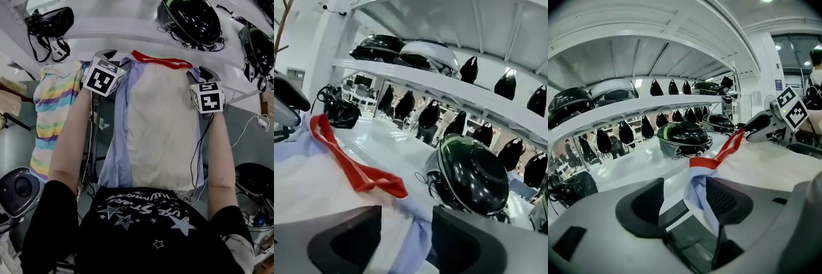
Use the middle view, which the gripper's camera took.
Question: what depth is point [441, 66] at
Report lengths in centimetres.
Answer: Roughly 56.3 centimetres.

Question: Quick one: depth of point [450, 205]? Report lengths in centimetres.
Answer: It's roughly 41.4 centimetres from the lens.

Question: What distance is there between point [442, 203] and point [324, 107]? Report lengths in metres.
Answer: Looks like 0.992 metres.

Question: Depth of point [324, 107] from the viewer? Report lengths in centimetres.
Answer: Maybe 83.2 centimetres.

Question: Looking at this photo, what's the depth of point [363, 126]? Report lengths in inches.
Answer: The depth is 38.4 inches.

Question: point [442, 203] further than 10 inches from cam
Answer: yes

